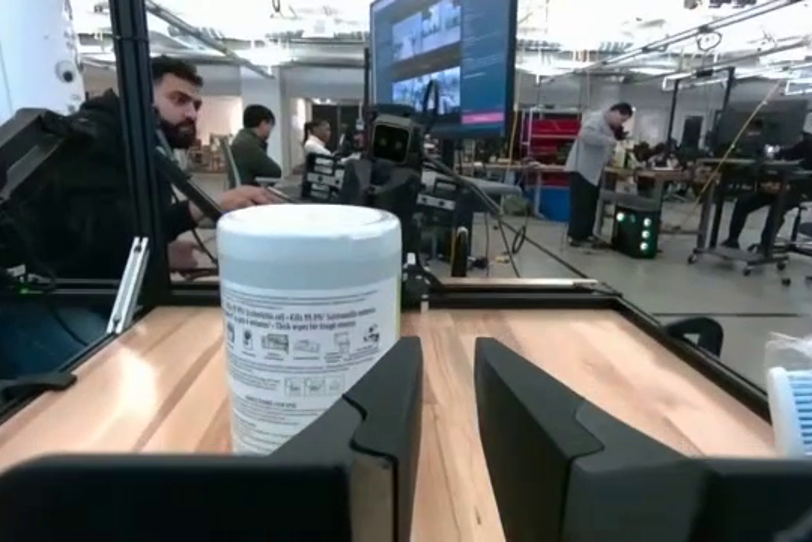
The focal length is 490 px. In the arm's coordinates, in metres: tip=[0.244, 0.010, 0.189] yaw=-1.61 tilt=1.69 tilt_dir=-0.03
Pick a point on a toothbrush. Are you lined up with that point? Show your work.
Toothbrush: pixel (800, 404)
Where the gripper would land if lowered vertically: below the image
Offset right in the image ≈ 0.128 m
Offset up in the image ≈ 0.050 m
Image right, in the arm's axes = (cos(yaw), sin(yaw)) = (cos(-1.61), sin(-1.61)) = (-0.039, -0.999)
Image up, in the arm's axes = (-sin(yaw), cos(yaw)) = (0.999, -0.039)
Move = offset right × image right + offset up × image up = 0.128 × (-0.039, -0.999) + 0.050 × (0.999, -0.039) = (0.045, -0.130) m
Target = tip + move = (0.244, 0.010) + (0.045, -0.130) = (0.289, -0.120) m
Length of the move = √(0.045² + (-0.130)²) = 0.138 m
Lined up (within 0.02 m)? 0.138 ≥ 0.02, so no
